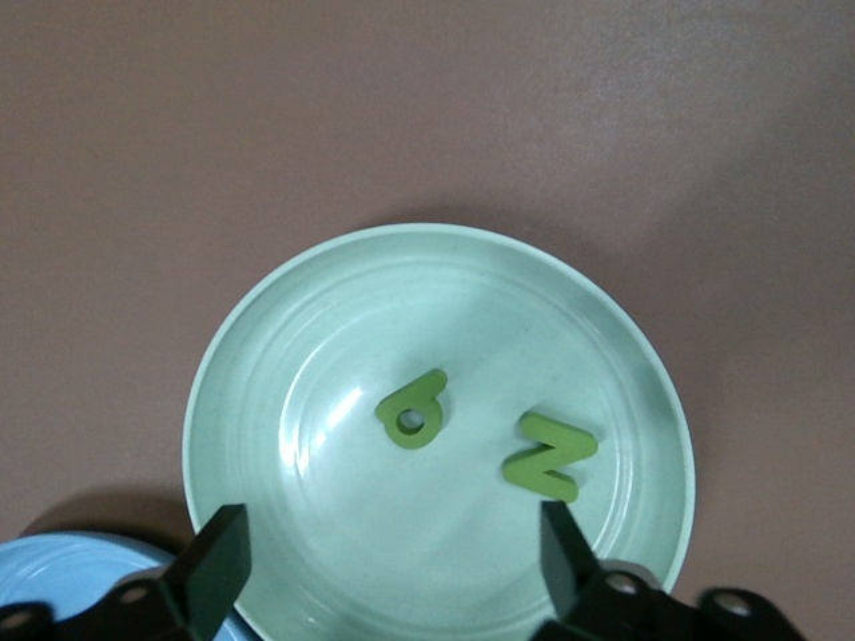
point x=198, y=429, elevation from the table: 0.025 meters
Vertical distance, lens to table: 0.212 meters
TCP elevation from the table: 0.061 meters
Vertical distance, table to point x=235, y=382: 0.015 meters
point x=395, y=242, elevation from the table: 0.022 meters
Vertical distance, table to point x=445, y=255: 0.016 meters
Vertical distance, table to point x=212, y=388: 0.023 meters
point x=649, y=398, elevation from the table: 0.020 meters
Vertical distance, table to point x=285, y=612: 0.021 meters
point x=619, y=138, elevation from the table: 0.000 meters
